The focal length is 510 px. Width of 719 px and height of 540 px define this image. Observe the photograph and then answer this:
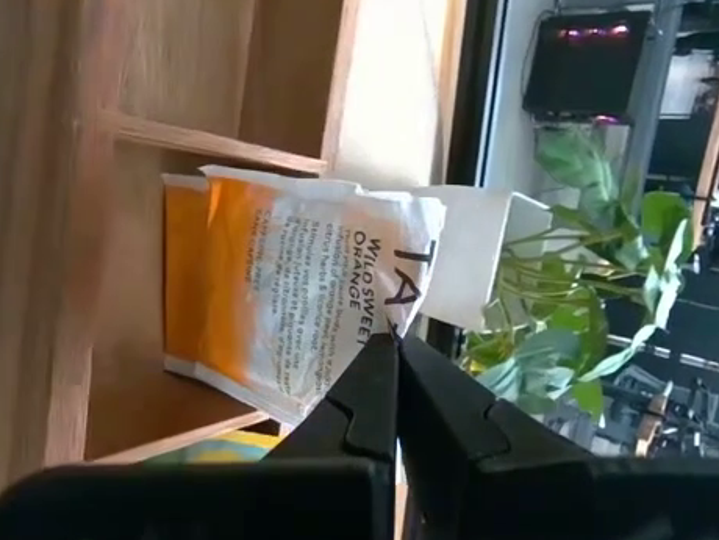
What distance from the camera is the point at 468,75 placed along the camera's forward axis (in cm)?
30.0

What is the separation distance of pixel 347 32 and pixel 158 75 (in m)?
0.06

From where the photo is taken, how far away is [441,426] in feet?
0.23

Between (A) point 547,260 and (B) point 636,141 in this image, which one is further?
(B) point 636,141

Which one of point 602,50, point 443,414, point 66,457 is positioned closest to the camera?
point 443,414

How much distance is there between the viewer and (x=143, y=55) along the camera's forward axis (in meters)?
0.14

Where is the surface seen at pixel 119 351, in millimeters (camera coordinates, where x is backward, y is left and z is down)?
(-154, 74, 25)

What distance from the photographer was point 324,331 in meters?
0.12

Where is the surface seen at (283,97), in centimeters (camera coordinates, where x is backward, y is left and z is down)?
(-16.0, 2.4, -5.4)

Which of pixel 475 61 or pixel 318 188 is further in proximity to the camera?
pixel 475 61

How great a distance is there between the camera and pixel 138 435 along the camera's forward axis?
0.12m

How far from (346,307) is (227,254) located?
3.8 cm

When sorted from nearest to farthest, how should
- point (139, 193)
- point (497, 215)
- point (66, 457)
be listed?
1. point (66, 457)
2. point (139, 193)
3. point (497, 215)

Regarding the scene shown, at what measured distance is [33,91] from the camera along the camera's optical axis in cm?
10.3

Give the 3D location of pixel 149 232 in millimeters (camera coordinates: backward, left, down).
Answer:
(-156, 65, -12)

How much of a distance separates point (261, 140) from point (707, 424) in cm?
387.4

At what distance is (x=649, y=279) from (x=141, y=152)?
0.18 meters

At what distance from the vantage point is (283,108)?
0.16m

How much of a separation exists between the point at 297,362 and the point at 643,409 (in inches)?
146.52

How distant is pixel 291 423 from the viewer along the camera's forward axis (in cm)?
13.1

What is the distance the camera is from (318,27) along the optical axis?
0.496ft

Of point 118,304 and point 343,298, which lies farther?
point 118,304
